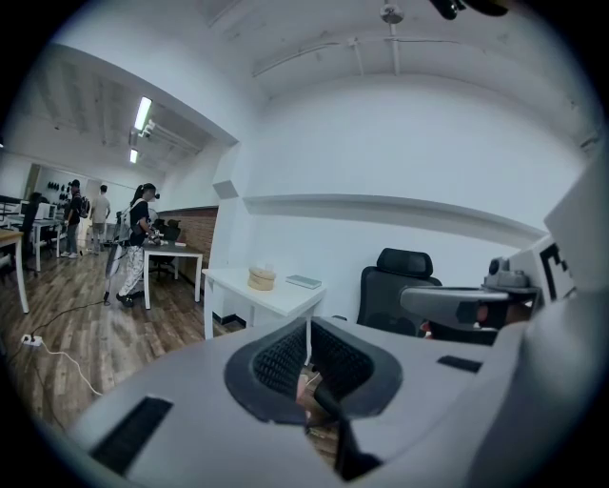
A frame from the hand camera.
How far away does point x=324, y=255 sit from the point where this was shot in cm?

116.9 cm.

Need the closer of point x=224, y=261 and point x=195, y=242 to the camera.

Point x=224, y=261.

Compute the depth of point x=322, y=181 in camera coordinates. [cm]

106.6 cm.

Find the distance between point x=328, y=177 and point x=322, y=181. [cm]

5.9 cm.

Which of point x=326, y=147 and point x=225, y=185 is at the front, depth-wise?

Point x=326, y=147.

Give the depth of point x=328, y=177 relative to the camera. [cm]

104.6 cm.

